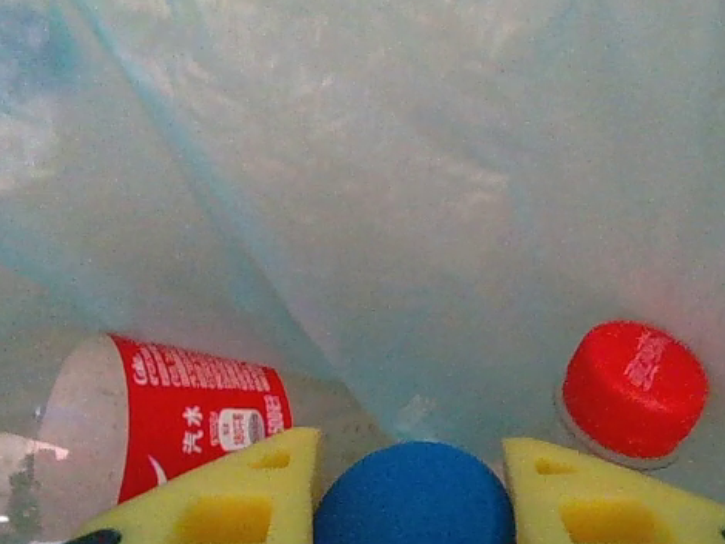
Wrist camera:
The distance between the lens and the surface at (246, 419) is 6.1 inches.
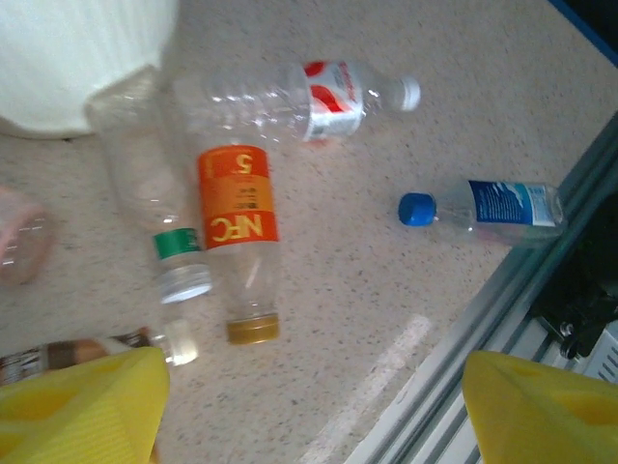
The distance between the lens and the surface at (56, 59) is 9.1 inches.
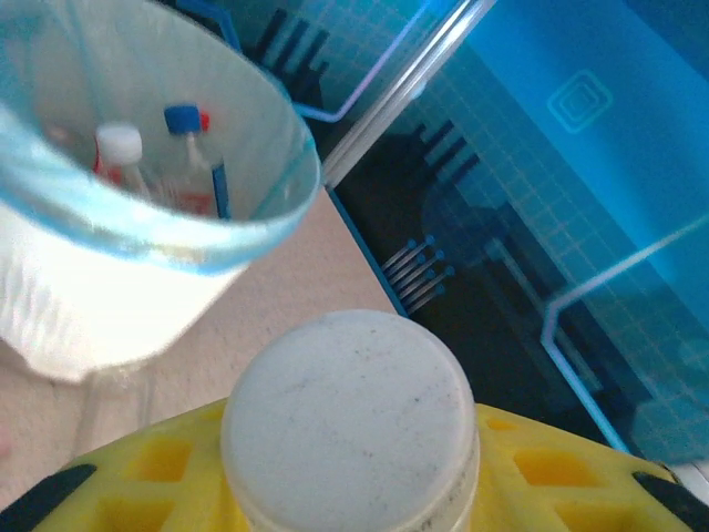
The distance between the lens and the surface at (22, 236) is 11.1 inches.
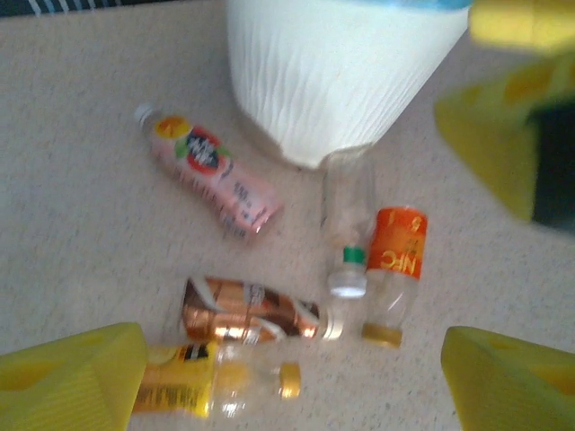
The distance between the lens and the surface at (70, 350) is 2.9 inches.
